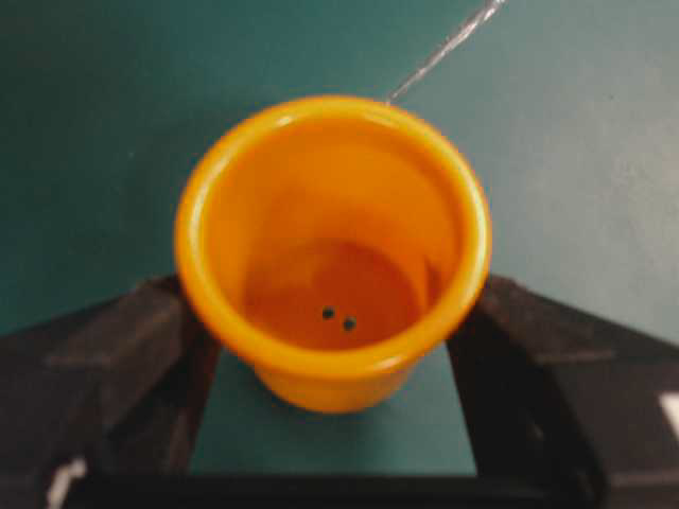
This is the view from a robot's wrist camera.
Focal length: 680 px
Which of the two, the spot at pixel [535, 301] or the spot at pixel [410, 206], is further from the camera? Answer: spot at pixel [410, 206]
Figure out whether the spot at pixel [646, 247] or the spot at pixel [475, 227] is nearer the camera. Answer: spot at pixel [475, 227]
Distance from camera: which is greater, the spot at pixel [145, 88] or the spot at pixel [247, 195]? Answer: spot at pixel [145, 88]
distance the spot at pixel [247, 195] and the spot at pixel [535, 301]
(in centimetres) Digits only. Answer: 6.0
